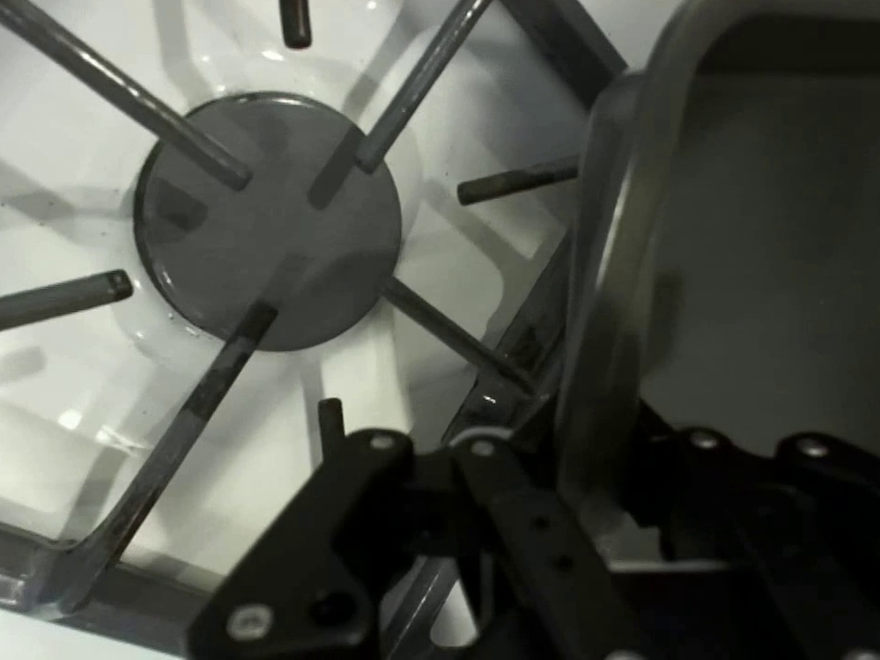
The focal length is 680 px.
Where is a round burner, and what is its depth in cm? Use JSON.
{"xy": [269, 224], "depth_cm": 21.0}
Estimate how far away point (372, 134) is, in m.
0.20
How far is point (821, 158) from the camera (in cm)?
19.3
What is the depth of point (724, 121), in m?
0.17
